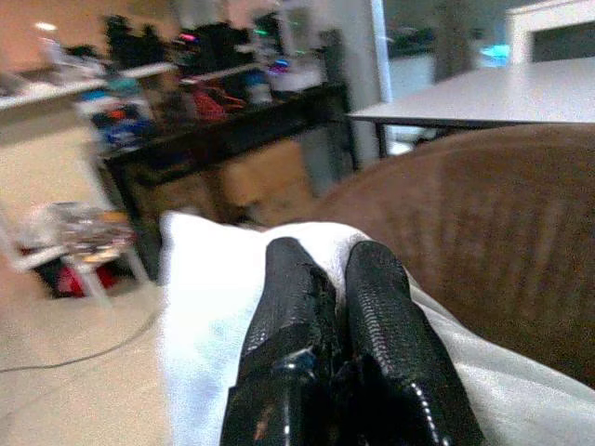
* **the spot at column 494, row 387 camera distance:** 81 millimeters
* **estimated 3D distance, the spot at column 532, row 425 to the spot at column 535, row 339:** 612 millimeters
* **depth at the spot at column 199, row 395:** 90 millimeters
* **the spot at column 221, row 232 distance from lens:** 135 millimeters
